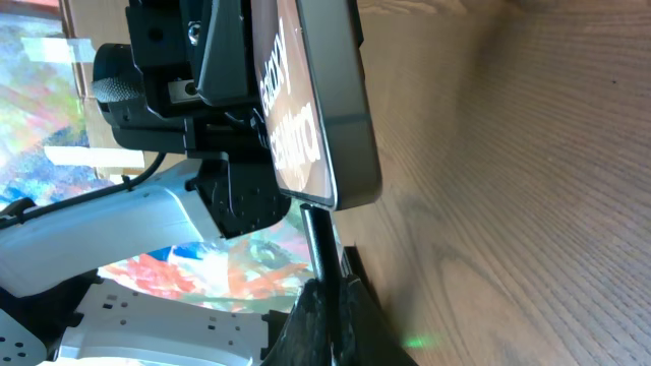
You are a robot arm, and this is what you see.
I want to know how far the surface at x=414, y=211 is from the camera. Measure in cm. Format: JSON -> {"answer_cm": 37.6}
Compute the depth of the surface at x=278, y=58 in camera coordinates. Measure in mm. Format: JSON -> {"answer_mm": 77}
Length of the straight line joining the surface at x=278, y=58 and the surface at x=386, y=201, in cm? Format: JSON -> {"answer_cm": 40.7}
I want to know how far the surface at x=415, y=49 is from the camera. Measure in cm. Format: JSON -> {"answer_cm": 39.2}
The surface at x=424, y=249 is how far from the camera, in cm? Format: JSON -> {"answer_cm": 35.0}
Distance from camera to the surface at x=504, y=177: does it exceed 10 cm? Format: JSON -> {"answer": true}
